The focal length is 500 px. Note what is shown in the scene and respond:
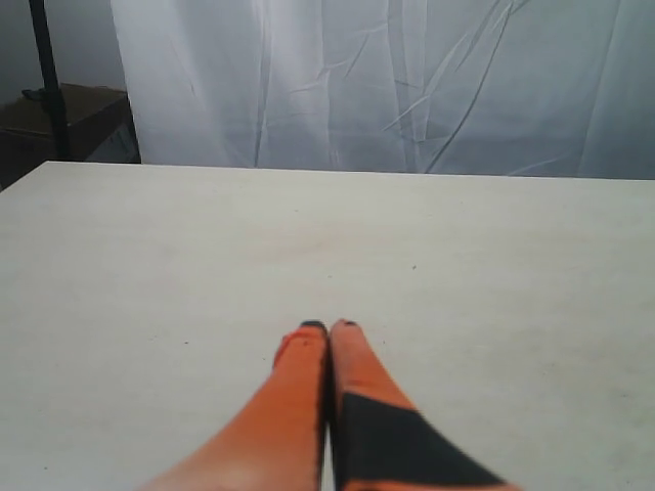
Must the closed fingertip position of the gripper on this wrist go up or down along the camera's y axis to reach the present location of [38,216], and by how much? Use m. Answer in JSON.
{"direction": "up", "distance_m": 0.039}

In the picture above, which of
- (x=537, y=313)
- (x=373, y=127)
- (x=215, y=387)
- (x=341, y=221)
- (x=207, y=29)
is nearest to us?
(x=215, y=387)

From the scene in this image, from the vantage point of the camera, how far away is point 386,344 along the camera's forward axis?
400mm

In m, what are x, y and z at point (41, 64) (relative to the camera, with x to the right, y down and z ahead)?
(-0.429, -0.238, 0.768)

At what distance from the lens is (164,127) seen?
0.801 m

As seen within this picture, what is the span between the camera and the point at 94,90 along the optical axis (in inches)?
38.85

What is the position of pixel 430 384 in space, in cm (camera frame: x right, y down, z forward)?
(7.5, 11.6, 36.4)

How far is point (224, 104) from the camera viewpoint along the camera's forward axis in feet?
2.586

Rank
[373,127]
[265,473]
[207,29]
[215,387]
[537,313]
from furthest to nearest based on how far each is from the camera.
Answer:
[373,127], [207,29], [537,313], [215,387], [265,473]

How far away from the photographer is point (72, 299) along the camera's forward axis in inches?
17.60

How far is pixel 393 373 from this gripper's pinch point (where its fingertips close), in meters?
0.270

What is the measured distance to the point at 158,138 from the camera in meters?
0.809

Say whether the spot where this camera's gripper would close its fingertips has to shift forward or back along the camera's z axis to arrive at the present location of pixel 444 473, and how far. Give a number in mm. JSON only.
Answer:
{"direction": "back", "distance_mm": 57}

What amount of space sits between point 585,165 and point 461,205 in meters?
0.318

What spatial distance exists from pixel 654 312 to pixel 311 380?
454 mm

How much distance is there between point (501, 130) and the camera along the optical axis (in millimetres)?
788

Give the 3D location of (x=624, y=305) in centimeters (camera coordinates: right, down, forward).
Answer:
(26.1, 7.2, 44.5)

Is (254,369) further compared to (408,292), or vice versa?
(408,292)

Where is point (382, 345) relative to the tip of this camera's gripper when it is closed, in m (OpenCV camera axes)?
(0.043, 0.065, 0.279)

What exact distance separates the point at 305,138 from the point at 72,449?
0.584m

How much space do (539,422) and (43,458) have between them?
31.6 cm

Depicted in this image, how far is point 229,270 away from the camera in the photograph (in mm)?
487

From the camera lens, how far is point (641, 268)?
19.48 inches

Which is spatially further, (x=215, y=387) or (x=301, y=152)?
(x=301, y=152)

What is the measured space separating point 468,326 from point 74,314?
330 millimetres

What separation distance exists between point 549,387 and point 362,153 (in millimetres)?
525

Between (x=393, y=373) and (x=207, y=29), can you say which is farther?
(x=207, y=29)
